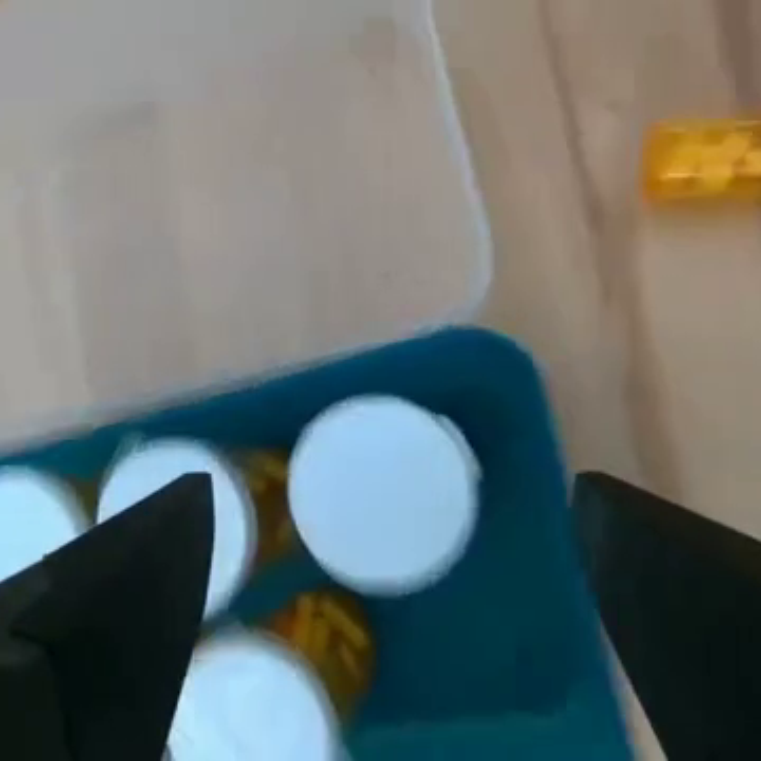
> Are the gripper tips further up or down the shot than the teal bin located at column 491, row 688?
Up
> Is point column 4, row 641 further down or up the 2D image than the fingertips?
Down
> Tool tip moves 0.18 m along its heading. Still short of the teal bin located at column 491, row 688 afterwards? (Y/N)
N
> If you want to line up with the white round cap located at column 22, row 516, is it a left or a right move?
Left
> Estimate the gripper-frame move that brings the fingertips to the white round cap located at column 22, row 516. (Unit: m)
Left 0.098 m; down 0.044 m; forward 0.070 m
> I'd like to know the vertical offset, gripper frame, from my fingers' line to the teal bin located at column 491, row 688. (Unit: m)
Down 0.110 m
